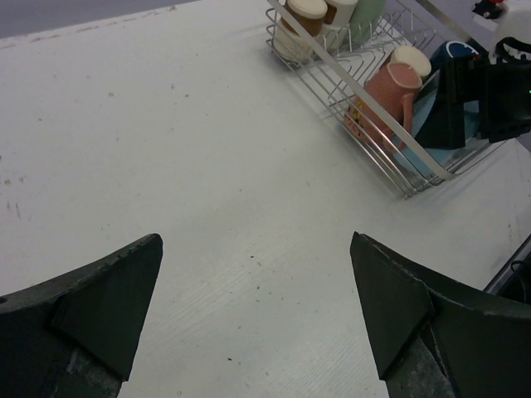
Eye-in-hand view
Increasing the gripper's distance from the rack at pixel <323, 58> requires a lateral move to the left.
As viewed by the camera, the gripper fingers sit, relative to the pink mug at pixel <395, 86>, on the left.
